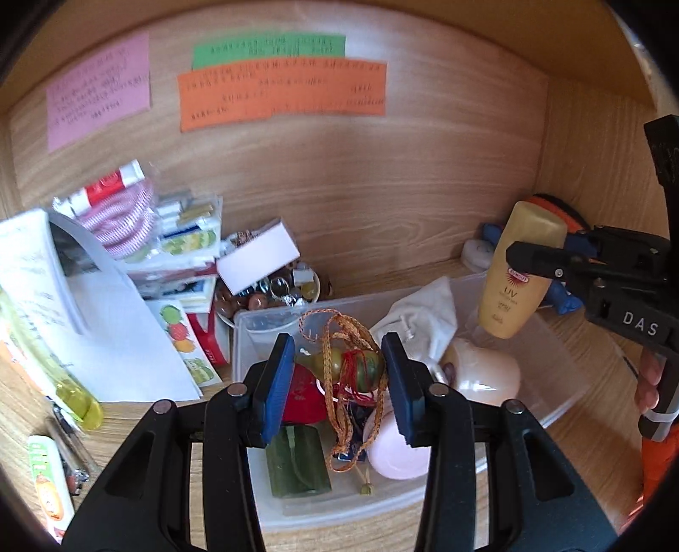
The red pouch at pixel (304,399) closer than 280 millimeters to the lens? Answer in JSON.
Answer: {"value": true}
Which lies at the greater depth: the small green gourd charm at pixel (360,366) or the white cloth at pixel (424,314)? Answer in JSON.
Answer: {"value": "white cloth"}
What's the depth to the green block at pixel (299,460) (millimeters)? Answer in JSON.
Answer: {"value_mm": 149}
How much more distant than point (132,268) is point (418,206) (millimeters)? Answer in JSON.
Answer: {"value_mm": 180}
